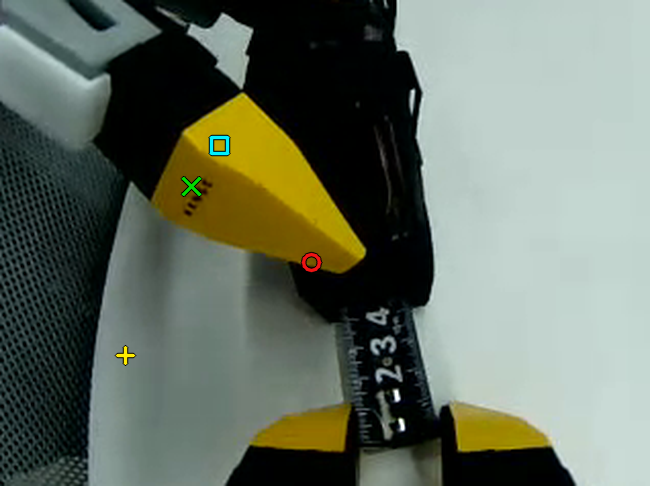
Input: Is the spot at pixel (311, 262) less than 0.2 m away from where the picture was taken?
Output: Yes
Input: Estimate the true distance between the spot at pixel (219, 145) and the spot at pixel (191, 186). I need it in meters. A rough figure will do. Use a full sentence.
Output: The distance of the spot at pixel (219, 145) from the spot at pixel (191, 186) is about 0.01 m.
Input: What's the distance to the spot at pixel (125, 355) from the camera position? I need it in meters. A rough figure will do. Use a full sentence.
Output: The distance between the lens and the spot at pixel (125, 355) is 0.17 m.
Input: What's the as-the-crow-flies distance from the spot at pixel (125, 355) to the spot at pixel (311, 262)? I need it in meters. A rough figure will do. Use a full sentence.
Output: A string stretched from the spot at pixel (125, 355) to the spot at pixel (311, 262) would measure 0.12 m.
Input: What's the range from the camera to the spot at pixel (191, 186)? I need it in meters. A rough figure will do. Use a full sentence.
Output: The distance between the lens and the spot at pixel (191, 186) is 0.09 m.
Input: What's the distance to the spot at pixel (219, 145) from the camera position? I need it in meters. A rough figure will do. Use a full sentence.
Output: From where the picture was taken, the spot at pixel (219, 145) is about 0.08 m away.
